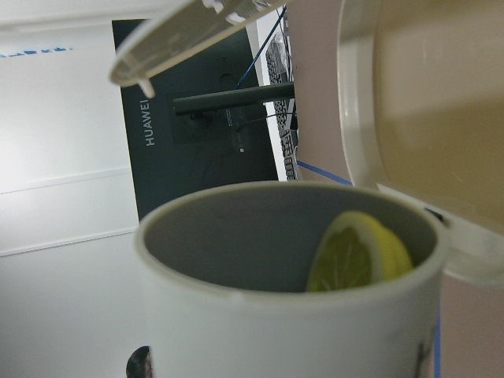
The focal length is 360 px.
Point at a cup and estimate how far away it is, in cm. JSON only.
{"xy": [283, 316], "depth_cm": 7.0}
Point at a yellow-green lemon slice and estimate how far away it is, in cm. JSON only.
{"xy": [358, 252], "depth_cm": 11.3}
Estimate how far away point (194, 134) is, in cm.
80.9
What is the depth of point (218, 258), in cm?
13.5
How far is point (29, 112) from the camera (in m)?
2.354
